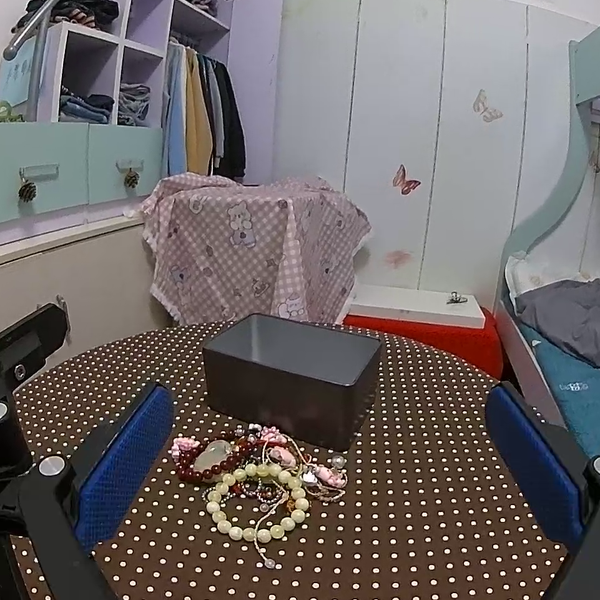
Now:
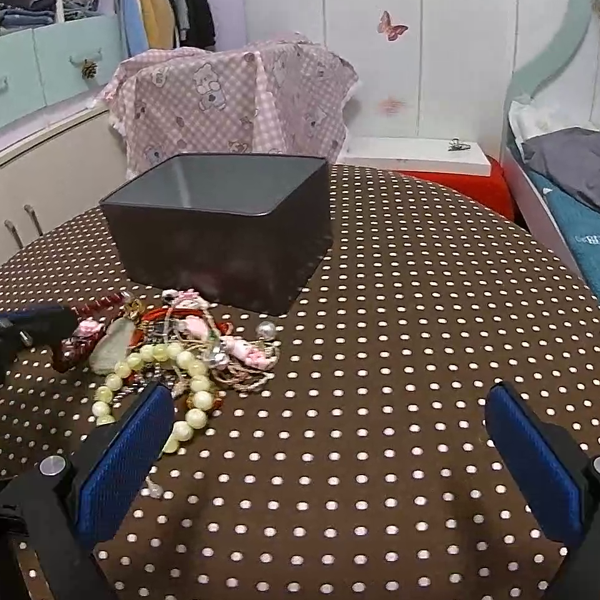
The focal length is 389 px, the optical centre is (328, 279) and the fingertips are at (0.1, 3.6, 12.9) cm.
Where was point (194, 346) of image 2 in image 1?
[288, 469]
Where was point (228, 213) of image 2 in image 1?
[319, 379]
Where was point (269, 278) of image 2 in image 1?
[339, 426]
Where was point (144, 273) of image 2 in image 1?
[224, 405]
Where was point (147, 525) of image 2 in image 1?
[263, 586]
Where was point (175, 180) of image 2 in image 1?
[249, 336]
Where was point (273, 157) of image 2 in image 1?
[337, 332]
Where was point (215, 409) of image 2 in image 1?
[307, 512]
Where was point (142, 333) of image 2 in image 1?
[239, 454]
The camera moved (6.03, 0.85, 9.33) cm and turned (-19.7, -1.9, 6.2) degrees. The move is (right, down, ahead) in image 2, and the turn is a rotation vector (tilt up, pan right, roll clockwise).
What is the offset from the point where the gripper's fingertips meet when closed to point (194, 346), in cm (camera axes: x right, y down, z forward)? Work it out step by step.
Same point in image 1: (288, 469)
Lens distortion: large, but it mostly cancels out here
Corrected for the turn = (288, 469) rotated by (19.7, 1.9, -6.2) degrees = (316, 324)
Disparity in x = 316 − 194 = 122 px
Pixels from centre = 316 − 328 = -12 px
Depth = (focal length × move right − pixels from centre × move ahead) / disparity = (389 × 6.03 − (-12) × 9.33) / 122 = (2345.67 − (-111.96)) / 122 = 2457.63 / 122 = 20.1 cm
Right of the camera ≈ -7.3 cm
Down from the camera ≈ 3.7 cm
Offset = (right, down, depth) − fingertips = (-7.3, 3.7, 20.1) − (0.1, 3.6, 12.9) = (-7.4, 0.1, 7.2) cm
Between the fingers? no
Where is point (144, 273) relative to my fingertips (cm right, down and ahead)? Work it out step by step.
Same point in image 1: (224, 405)
Lens distortion: too large to triangulate
Depth ≈ 25.1 cm
Right of the camera ≈ -12.9 cm
Down from the camera ≈ -0.4 cm
Offset = (right, down, depth) − fingertips = (-12.9, -0.4, 25.1) − (0.1, 3.6, 12.9) = (-13.0, -4.0, 12.2) cm
Between the fingers? no
